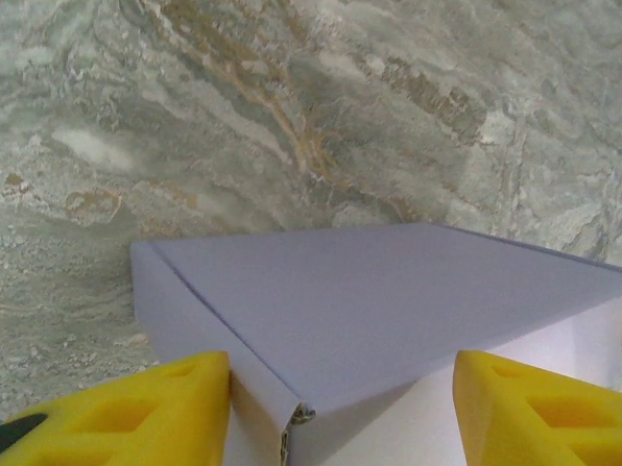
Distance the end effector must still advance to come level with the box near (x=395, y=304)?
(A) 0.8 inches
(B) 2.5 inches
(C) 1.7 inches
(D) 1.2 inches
C
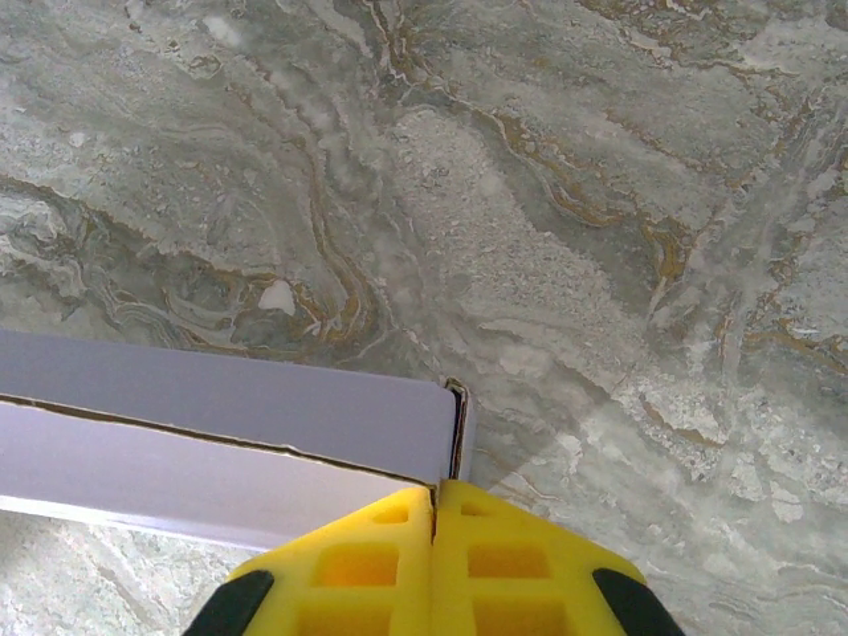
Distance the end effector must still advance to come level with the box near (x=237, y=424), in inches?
0.3 inches
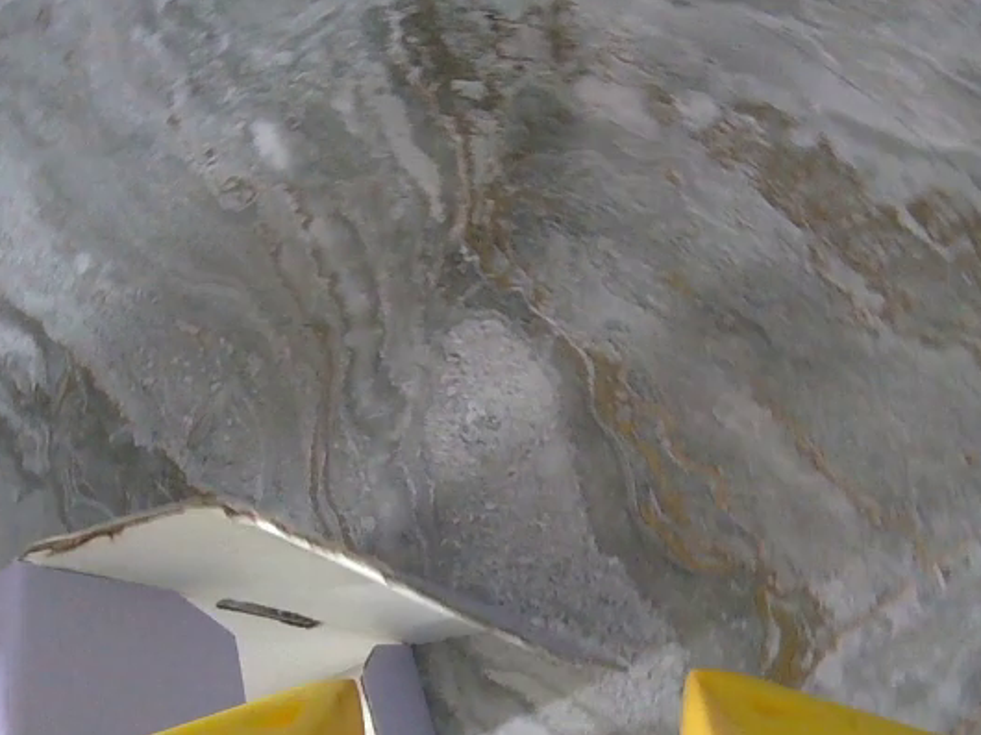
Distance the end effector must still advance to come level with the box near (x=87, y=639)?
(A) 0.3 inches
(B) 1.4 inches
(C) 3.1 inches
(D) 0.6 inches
B
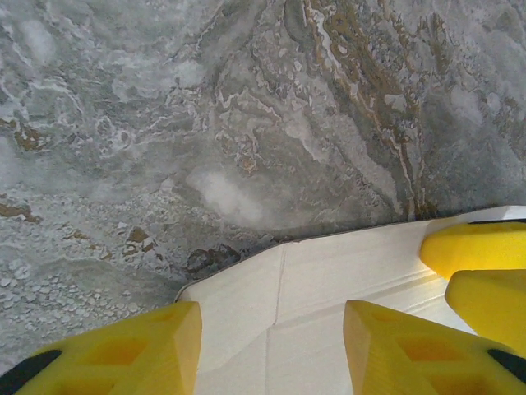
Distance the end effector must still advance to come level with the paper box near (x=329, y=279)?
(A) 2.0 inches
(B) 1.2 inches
A
